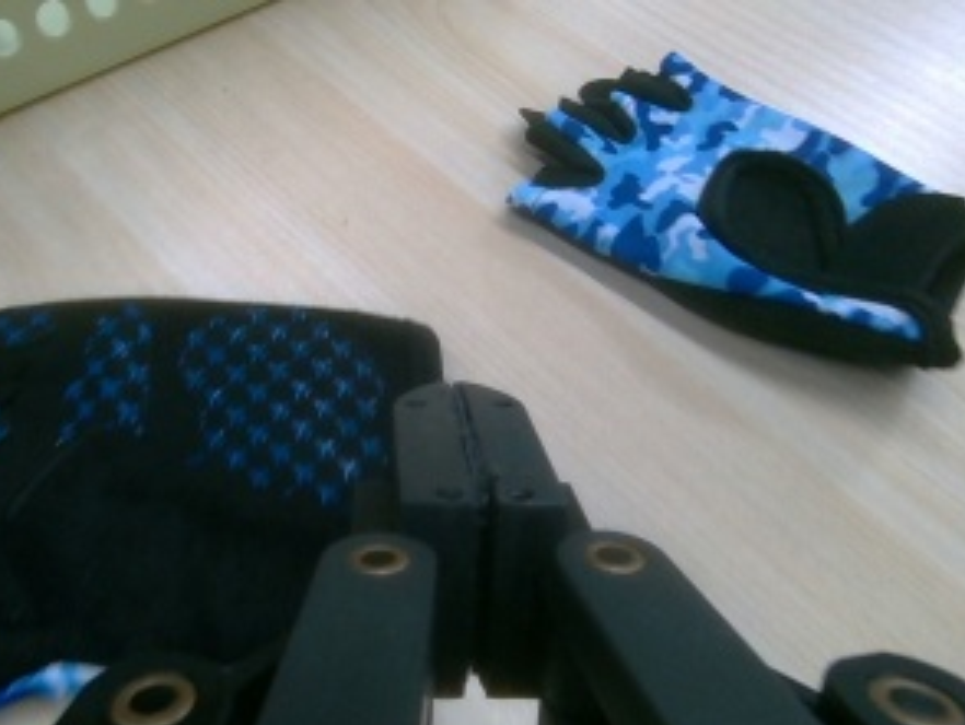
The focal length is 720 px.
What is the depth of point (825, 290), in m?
0.175
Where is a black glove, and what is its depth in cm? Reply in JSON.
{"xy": [109, 523], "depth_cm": 13.2}
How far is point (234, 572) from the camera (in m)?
0.132
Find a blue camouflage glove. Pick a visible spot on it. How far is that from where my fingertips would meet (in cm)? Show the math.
Where the fingertips would meet: pixel (442, 435), depth ≈ 11.2 cm
Blue camouflage glove: pixel (776, 227), depth ≈ 19.4 cm
Forward = object depth − fingertip depth = 19.4 − 11.2 = 8.2 cm
Right of the fingertips ≈ 9.8 cm
Down from the fingertips ≈ -5.2 cm
Distance = √(forward² + right² + down²) = √(8.2² + 9.8² + (-5.2)²) = 13.8 cm
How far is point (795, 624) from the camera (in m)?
0.147
